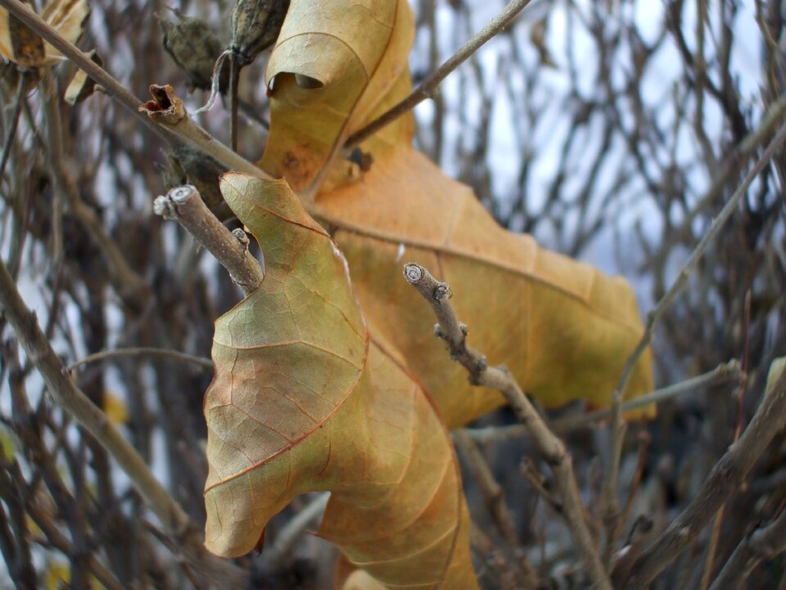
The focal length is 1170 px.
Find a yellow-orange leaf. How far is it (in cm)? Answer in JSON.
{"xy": [492, 288], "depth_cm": 28.4}
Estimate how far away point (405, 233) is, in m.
0.270
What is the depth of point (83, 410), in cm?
26.1
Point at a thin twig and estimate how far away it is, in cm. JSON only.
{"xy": [626, 406], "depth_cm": 30.2}
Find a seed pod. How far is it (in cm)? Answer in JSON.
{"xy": [193, 49], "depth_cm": 25.1}
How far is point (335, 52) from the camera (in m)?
0.235
